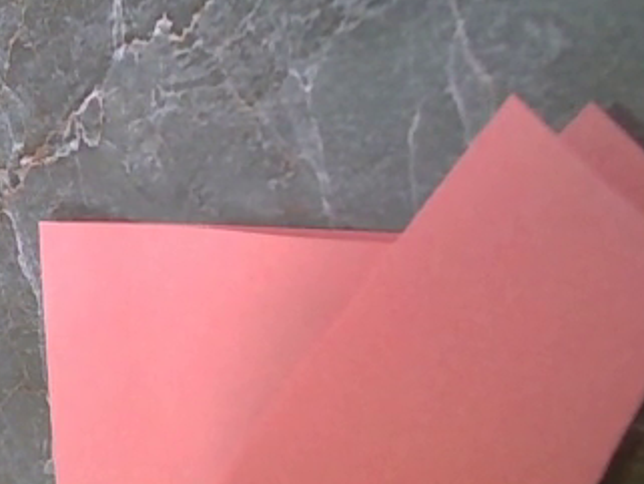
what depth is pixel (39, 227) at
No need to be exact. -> 10 centimetres.
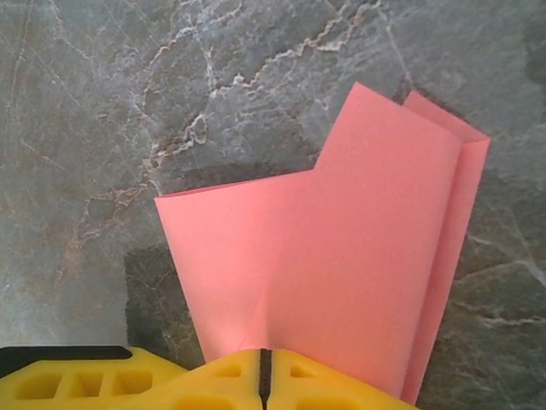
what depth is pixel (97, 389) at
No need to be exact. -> 12 centimetres.
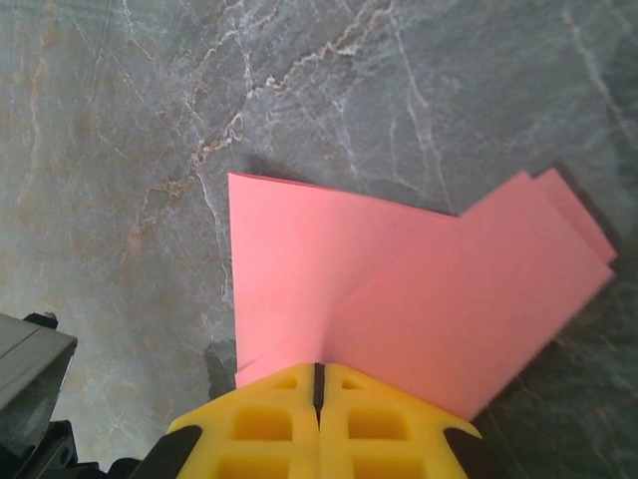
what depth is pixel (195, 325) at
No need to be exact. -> 14 centimetres.
